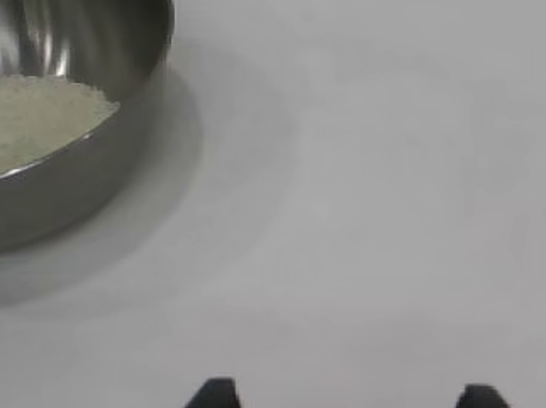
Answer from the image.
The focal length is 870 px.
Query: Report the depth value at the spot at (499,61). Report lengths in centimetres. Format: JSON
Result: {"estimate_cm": 43.5}
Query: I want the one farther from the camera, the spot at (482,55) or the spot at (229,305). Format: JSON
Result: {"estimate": "spot at (482,55)"}
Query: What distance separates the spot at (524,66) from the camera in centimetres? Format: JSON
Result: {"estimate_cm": 43.2}
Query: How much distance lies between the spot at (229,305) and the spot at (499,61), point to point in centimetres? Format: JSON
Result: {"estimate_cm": 19.4}
